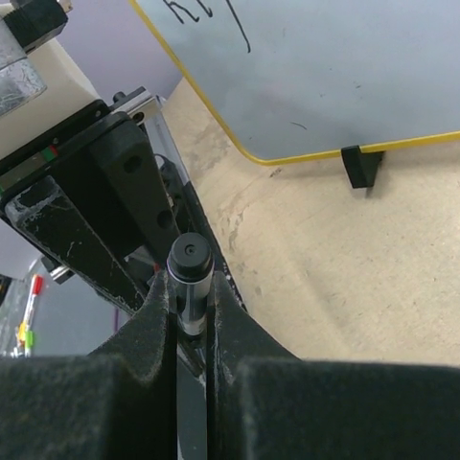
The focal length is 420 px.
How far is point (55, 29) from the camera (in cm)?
11.2
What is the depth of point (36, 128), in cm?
15.6
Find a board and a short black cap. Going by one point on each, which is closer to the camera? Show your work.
Board: pixel (323, 76), depth ~ 26.6 cm
Short black cap: pixel (191, 251), depth ~ 9.7 cm
Compare the depths: 9.7 < 26.6
Closer: short black cap
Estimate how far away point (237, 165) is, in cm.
45.2
